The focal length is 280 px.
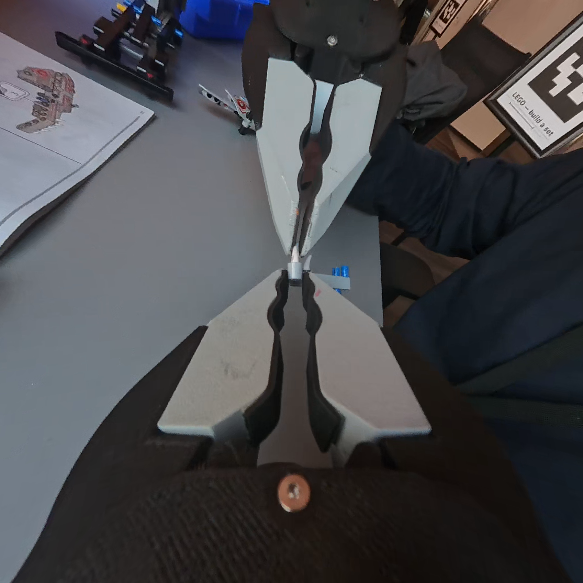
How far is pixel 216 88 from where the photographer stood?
1.095 ft

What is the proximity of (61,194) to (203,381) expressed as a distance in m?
0.166

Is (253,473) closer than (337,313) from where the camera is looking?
Yes

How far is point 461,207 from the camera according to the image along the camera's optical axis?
346mm

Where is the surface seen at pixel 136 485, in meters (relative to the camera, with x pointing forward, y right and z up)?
(0.054, -0.030, -0.038)

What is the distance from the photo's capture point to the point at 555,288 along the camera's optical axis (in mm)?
225

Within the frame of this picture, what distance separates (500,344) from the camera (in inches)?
9.39

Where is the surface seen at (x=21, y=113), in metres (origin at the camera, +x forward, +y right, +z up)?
(0.189, -0.177, 0.116)

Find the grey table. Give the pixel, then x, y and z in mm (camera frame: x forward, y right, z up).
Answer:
(92, 309), at (146, -103, -10)

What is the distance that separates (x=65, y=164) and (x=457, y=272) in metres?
0.373

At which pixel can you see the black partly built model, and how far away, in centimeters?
[127, 45], 26.8 centimeters

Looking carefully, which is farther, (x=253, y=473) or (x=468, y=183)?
(x=468, y=183)

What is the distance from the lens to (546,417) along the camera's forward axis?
19.3 centimetres

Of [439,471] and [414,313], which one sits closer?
[439,471]

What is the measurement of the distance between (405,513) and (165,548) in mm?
39

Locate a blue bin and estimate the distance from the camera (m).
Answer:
(224, 2), 0.357 m

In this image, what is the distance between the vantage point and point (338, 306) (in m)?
0.104

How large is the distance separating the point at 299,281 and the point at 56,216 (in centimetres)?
14.6

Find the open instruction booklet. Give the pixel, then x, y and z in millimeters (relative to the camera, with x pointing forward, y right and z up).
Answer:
[38, 141], at (184, -161, 95)

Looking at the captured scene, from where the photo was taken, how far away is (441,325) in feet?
0.977

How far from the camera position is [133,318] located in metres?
0.153
